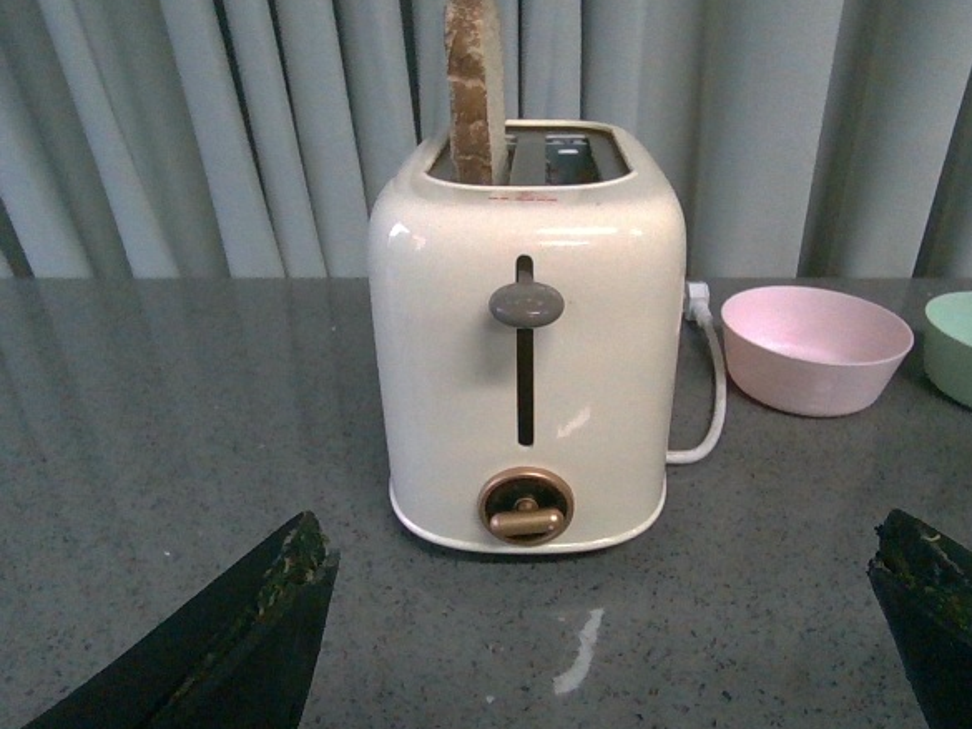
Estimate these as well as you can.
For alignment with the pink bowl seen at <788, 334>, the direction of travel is right.
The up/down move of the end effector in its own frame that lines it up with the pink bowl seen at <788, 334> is 143 millimeters down.
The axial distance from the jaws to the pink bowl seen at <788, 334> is 359 millimeters.
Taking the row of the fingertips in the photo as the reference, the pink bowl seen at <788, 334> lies above it.
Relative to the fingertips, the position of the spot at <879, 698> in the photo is lower.
